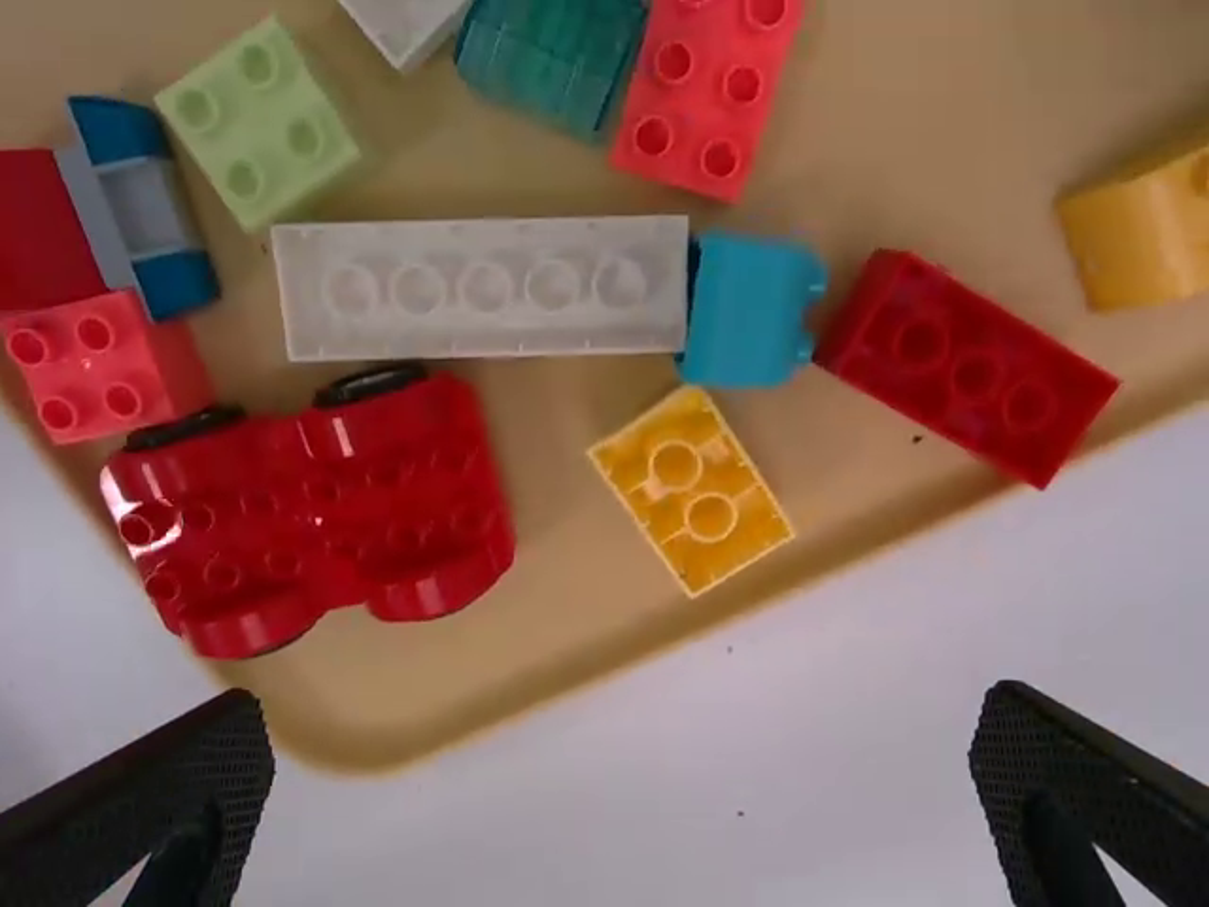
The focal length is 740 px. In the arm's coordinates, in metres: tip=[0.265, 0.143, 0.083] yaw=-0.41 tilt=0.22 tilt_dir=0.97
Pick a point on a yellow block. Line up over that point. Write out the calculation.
Yellow block: pixel (692, 492)
Where the gripper would land: (606, 485)
Gap right in the image: about 0.021 m
Gap up in the image: about 0.004 m
Image right, in the arm's axes = (cos(yaw), sin(yaw)) = (cos(-0.41), sin(-0.41)) = (0.917, -0.399)
Image up, in the arm's axes = (-sin(yaw), cos(yaw)) = (0.399, 0.917)
Move = gap right * image right + gap up * image up = 0.021 * (0.917, -0.399) + 0.004 * (0.399, 0.917) = (0.021, -0.005) m
Goal = tip + move = (0.265, 0.143) + (0.021, -0.005) = (0.286, 0.138) m
Distance to move = sqrt(0.021^2 + (-0.005)^2) = 0.022 m
Lined up before the move (within 0.02 m)? 0.022 >= 0.02, so no
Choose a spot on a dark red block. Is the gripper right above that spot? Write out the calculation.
Dark red block: pixel (966, 365)
Where the gripper would land: (606, 485)
Gap right in the image: about 0.086 m
Gap up in the image: about 0.034 m
Image right, in the arm's axes = (cos(yaw), sin(yaw)) = (cos(-0.41), sin(-0.41)) = (0.917, -0.399)
Image up, in the arm's axes = (-sin(yaw), cos(yaw)) = (0.399, 0.917)
Move = gap right * image right + gap up * image up = 0.086 * (0.917, -0.399) + 0.034 * (0.399, 0.917) = (0.092, -0.003) m
Goal = tip + move = (0.265, 0.143) + (0.092, -0.003) = (0.357, 0.140) m
Distance to move = sqrt(0.092^2 + (-0.003)^2) = 0.092 m
Lined up (within 0.02 m)? 0.092 >= 0.02, so no
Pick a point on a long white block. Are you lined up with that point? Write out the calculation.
Long white block: pixel (486, 288)
Where the gripper would land: (606, 485)
Gap right in the image: about -0.029 m
Gap up in the image: about 0.054 m
Image right, in the arm's axes = (cos(yaw), sin(yaw)) = (cos(-0.41), sin(-0.41)) = (0.917, -0.399)
Image up, in the arm's axes = (-sin(yaw), cos(yaw)) = (0.399, 0.917)
Move = gap right * image right + gap up * image up = -0.029 * (0.917, -0.399) + 0.054 * (0.399, 0.917) = (-0.005, 0.061) m
Goal = tip + move = (0.265, 0.143) + (-0.005, 0.061) = (0.260, 0.204) m
Distance to move = sqrt((-0.005)^2 + 0.061^2) = 0.061 m
Lined up (within 0.02 m)? 0.061 >= 0.02, so no
